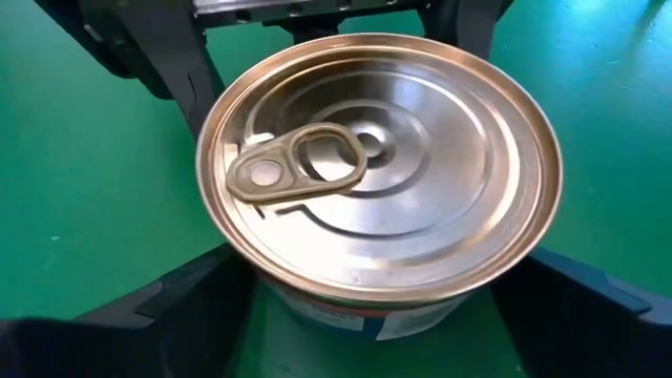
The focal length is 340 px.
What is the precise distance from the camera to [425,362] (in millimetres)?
93

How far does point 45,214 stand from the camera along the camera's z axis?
0.13 metres

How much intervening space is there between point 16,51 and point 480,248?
286 millimetres

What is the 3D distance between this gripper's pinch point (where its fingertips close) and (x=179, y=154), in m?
0.09

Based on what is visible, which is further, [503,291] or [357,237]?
[503,291]

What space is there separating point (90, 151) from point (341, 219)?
13.5 centimetres

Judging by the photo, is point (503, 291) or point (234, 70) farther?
point (234, 70)

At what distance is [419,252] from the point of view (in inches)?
2.78

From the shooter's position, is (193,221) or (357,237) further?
(193,221)

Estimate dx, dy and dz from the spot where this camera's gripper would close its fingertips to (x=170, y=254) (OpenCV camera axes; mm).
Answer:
(-68, 3, 5)

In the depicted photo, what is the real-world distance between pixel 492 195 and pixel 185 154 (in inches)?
4.81

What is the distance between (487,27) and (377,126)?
0.06 meters

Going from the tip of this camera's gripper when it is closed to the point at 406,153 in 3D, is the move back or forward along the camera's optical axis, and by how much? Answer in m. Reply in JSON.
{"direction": "back", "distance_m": 0.025}

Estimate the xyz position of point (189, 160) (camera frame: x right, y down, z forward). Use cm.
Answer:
(-6.4, -1.3, 14.2)

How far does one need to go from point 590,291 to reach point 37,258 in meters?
0.16

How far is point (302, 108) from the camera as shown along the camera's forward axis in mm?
93

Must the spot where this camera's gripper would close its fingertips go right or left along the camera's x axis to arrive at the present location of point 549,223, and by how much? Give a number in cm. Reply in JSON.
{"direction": "right", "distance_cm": 3.2}

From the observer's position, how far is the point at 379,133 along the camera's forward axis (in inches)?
3.46

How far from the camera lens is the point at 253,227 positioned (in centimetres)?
7.3

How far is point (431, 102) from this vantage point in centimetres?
9.1

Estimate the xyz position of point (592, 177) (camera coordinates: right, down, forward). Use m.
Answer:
(0.093, -0.005, 0.125)

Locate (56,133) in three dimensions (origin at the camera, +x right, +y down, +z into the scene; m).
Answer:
(-0.134, -0.026, 0.158)

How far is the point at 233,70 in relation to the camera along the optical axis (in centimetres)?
17.9

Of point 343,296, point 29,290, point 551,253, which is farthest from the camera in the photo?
point 29,290

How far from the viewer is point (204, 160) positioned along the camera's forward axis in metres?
0.08

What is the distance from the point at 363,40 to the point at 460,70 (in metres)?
0.03

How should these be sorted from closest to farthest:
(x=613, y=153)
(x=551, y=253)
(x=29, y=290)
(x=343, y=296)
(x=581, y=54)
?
(x=343, y=296) < (x=551, y=253) < (x=29, y=290) < (x=613, y=153) < (x=581, y=54)
